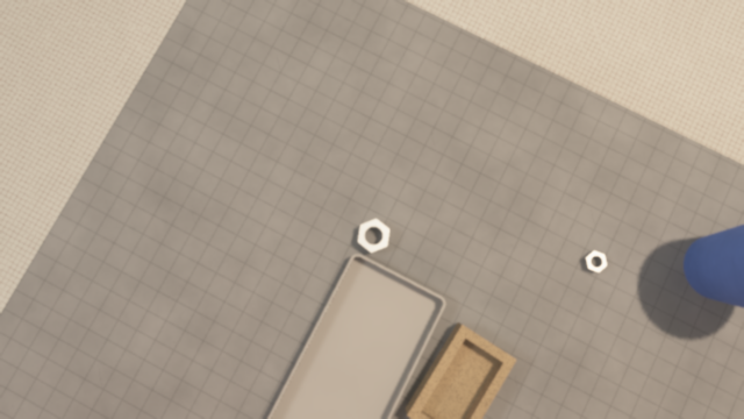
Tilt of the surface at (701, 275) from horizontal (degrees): 83 degrees
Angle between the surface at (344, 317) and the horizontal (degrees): 0 degrees
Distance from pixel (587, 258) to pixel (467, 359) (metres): 0.136 m
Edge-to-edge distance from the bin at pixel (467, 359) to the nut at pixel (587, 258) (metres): 0.102 m
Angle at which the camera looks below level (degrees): 83 degrees
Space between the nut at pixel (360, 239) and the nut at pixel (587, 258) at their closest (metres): 0.173 m
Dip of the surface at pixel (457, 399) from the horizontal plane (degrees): 0 degrees
